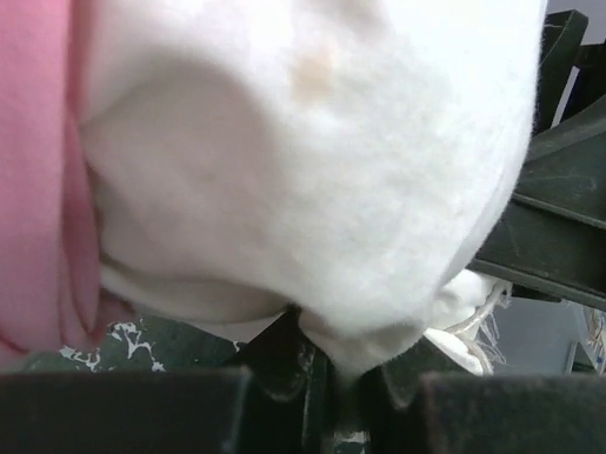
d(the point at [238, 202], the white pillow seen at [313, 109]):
2.2 centimeters
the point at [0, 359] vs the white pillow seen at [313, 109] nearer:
the white pillow seen at [313, 109]
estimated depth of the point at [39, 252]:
10.4 centimeters
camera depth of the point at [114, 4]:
8.6 centimeters
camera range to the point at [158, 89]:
9.3 centimeters
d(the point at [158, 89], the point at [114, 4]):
1.5 centimeters
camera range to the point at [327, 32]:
8.8 centimeters
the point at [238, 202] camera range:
9.7 centimeters
